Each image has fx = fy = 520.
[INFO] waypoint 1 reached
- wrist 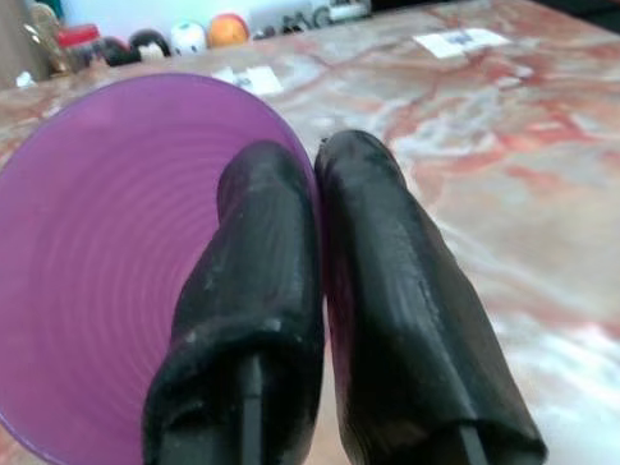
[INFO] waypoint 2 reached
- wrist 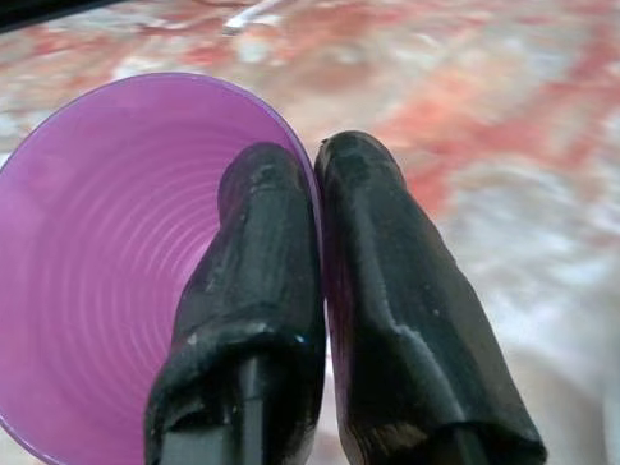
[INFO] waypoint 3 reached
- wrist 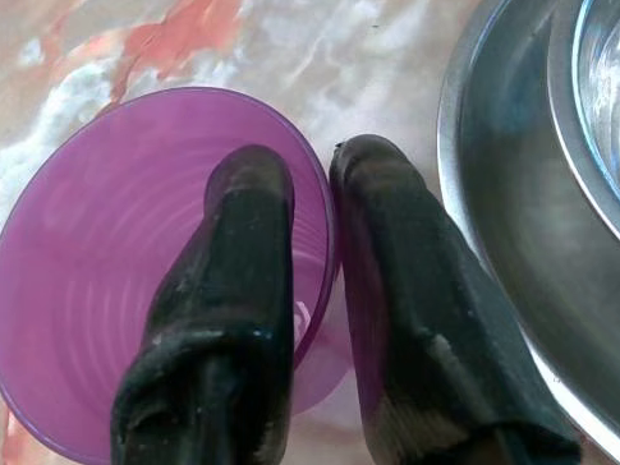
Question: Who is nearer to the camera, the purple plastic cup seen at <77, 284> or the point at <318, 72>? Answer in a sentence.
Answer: Between the purple plastic cup seen at <77, 284> and the point at <318, 72>, the one that comes first in depth is the purple plastic cup seen at <77, 284>.

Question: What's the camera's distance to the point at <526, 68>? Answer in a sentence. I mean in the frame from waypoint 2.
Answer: From the lens, the point at <526, 68> is about 16 inches away.

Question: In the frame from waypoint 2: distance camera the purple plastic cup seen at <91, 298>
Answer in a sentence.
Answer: The purple plastic cup seen at <91, 298> appears at a camera distance of 5 inches.

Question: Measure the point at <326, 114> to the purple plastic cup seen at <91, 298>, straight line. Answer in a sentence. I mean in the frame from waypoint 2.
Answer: The actual distance between the point at <326, 114> and the purple plastic cup seen at <91, 298> is close to 11 inches.

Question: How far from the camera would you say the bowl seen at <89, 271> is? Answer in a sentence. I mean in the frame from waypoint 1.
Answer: Relative to the camera, the bowl seen at <89, 271> sits at a depth of 4 inches.

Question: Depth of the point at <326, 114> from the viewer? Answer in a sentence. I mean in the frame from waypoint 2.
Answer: The z-distance from the camera to the point at <326, 114> is 15 inches.

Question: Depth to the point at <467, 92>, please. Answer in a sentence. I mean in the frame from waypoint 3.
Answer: The point at <467, 92> appears at a camera distance of 6 inches.

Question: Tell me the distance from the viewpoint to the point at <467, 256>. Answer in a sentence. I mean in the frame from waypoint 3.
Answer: From where the picture was taken, the point at <467, 256> is about 3 inches away.

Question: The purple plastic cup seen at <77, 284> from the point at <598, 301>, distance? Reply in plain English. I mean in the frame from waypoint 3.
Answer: Straight-line distance, the purple plastic cup seen at <77, 284> to the point at <598, 301>: 5 inches.

